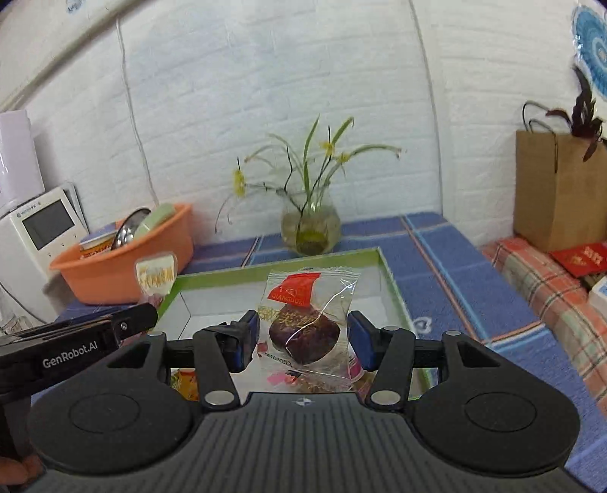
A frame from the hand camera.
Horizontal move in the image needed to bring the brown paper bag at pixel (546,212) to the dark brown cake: left.
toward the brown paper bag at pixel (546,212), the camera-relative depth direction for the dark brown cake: farther
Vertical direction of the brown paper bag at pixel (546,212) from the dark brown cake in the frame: up
